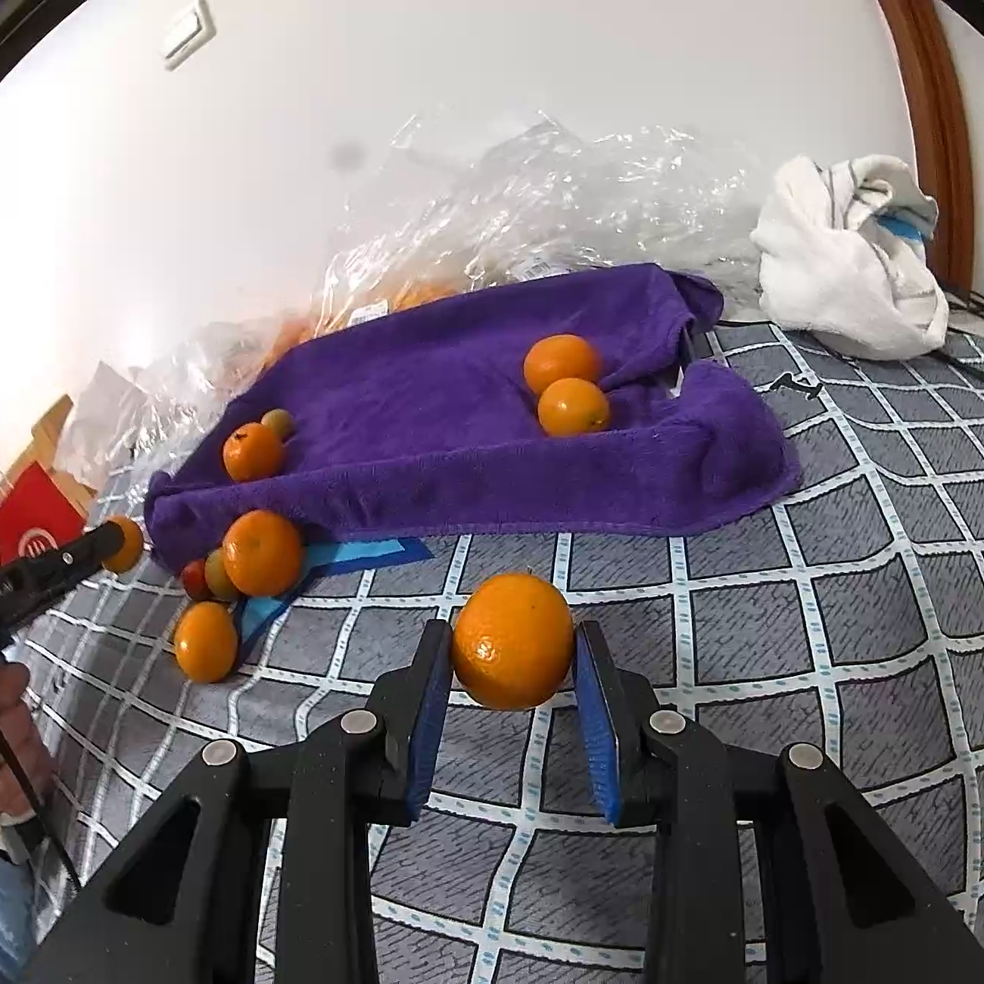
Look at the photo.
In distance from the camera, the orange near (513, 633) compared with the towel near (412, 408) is closer.
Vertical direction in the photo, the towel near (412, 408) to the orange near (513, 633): down.
